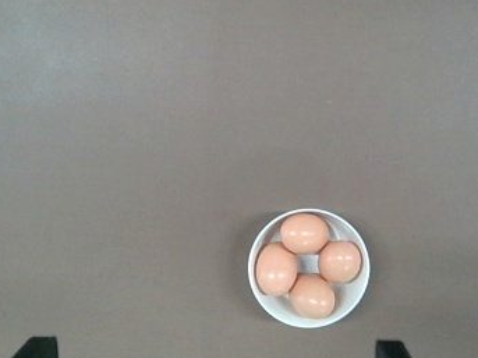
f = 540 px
### Checking: how far is the bowl at pixel 347,293 from my camera right now? Roughly is fine.
534 millimetres

### gripper aperture needed for the egg at pixel 304,230? Roughly is fine.
49 millimetres

### Between the egg at pixel 304,230 and the bowl at pixel 347,293, what's the distance? Roughly is fine.
78 millimetres

### How much distance separates the camera from the egg at pixel 304,230? Roughly is fine.
523 millimetres

